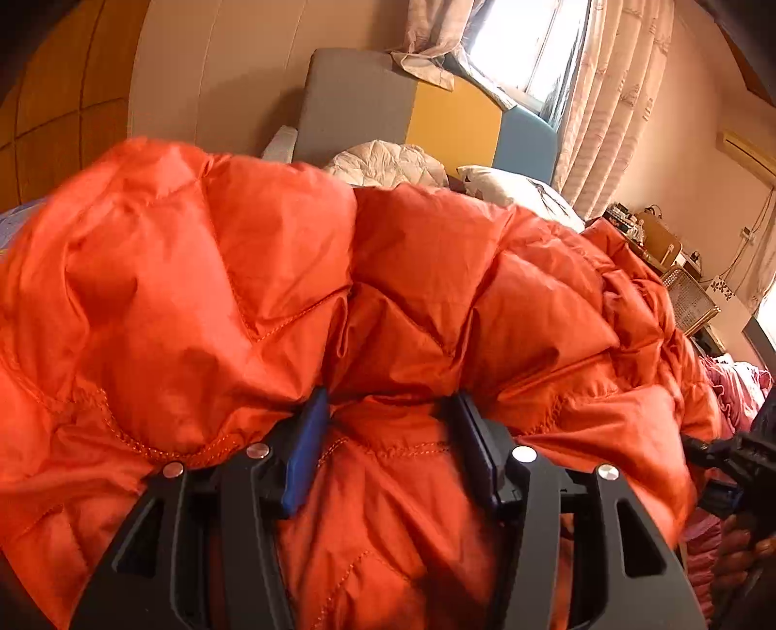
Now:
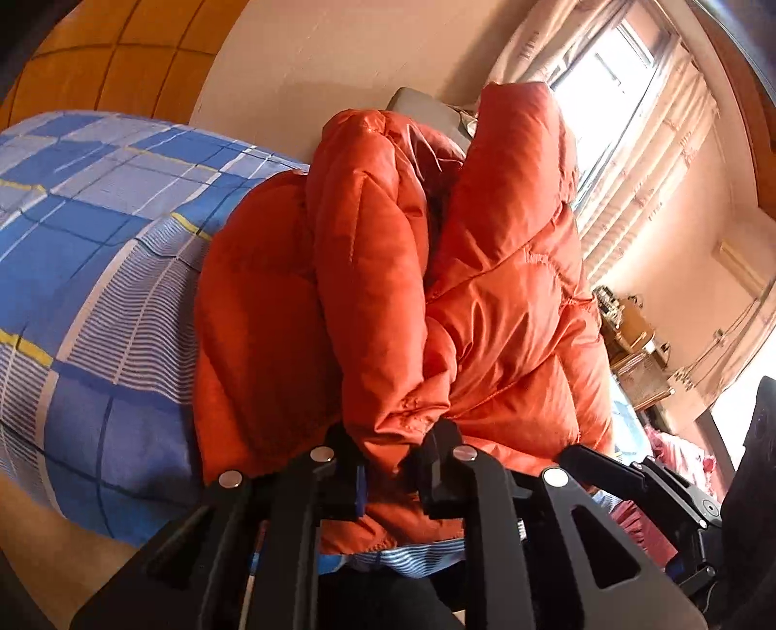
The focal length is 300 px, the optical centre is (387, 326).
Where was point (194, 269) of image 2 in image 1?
out of view
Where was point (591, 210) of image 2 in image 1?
[578, 120]
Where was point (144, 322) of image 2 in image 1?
out of view
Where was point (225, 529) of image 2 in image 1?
on the gripper
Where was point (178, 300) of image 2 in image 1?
out of view
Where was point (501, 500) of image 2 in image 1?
on the gripper
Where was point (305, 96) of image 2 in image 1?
[221, 99]
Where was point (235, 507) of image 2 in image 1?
on the gripper
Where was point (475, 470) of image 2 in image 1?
on the gripper
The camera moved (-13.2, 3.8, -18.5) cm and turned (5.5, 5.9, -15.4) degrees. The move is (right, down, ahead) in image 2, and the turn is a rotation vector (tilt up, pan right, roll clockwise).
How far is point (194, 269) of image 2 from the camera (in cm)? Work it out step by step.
In image 1: out of view, so can't triangulate
Depth by eye ≈ 18.3 cm
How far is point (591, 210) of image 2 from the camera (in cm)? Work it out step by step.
In image 1: (578, 120)
Lens distortion: too large to triangulate
Depth by eye ≈ 135.0 cm
